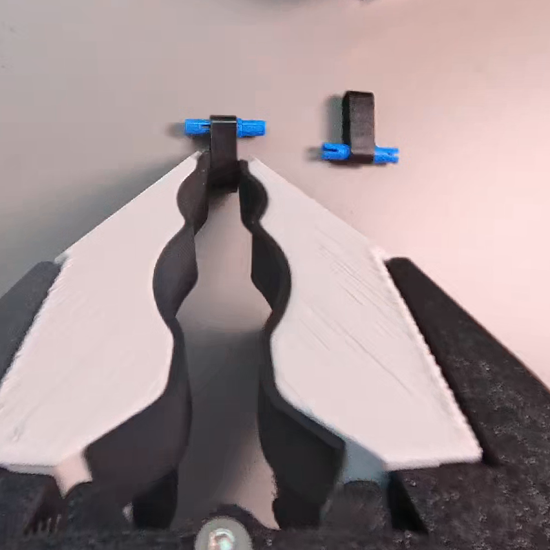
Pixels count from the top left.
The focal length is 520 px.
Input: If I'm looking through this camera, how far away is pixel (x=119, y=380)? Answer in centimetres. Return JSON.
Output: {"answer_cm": 7.4}
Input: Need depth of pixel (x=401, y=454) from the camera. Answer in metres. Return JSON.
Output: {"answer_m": 0.069}
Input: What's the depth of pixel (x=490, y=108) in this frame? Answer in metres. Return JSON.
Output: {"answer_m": 0.173}
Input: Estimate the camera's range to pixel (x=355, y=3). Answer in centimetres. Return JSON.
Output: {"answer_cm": 16.4}
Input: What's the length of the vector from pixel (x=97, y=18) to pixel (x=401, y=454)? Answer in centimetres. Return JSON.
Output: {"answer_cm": 14.4}
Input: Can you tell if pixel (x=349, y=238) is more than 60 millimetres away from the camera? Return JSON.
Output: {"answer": true}
